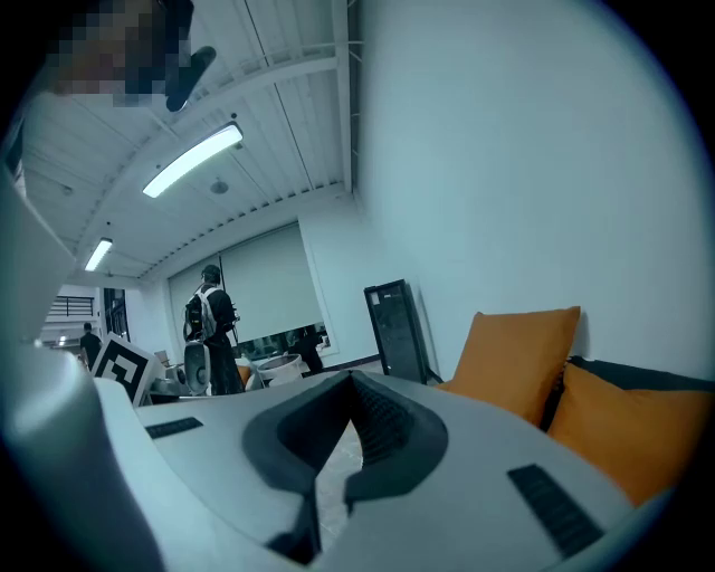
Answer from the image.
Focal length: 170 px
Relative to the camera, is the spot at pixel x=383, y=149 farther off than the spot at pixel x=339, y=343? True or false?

False.

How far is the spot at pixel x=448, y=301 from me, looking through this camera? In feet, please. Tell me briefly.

3 feet from the camera.

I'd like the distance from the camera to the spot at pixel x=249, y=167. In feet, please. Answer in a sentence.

I'd estimate 6 feet.

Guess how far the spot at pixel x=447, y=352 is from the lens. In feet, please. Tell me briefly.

4 feet.

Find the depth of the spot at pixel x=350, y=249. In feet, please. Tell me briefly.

About 8 feet from the camera.

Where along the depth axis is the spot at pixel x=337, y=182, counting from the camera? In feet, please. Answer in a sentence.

It's about 9 feet away.

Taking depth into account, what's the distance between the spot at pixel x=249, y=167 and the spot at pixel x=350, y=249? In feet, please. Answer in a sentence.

They're about 6 feet apart.

